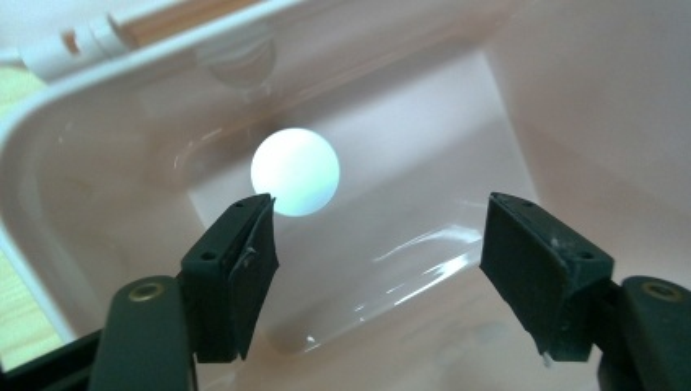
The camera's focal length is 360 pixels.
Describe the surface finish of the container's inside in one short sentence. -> It is smooth and glossy, with bright streaks of reflected light.
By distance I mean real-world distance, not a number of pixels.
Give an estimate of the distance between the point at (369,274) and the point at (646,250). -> Approximately 14.5 centimeters.
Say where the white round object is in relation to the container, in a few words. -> Inside the container.
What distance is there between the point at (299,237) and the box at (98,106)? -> Roughly 13.9 centimeters.
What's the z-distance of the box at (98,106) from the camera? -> About 9.2 centimeters from the camera.
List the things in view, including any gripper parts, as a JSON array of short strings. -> ["white round object", "pale plastic container", "two black gripper fingers", "light yellowish surface"]
